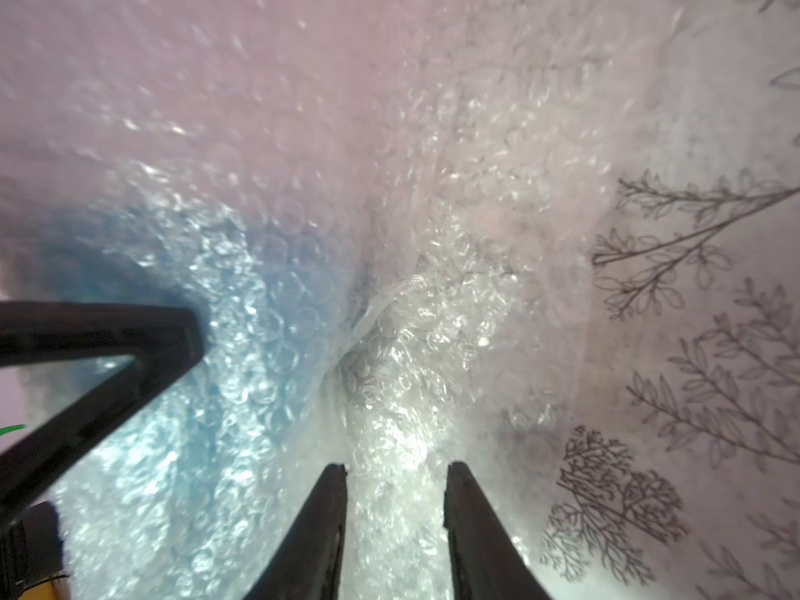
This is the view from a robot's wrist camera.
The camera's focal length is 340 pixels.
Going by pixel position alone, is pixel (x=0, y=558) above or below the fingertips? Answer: below
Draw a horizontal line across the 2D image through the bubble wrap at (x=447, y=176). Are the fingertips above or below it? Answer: below
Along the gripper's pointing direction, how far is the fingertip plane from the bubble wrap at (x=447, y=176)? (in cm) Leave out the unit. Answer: 6.3
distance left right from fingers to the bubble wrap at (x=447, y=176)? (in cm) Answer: 1.8 right
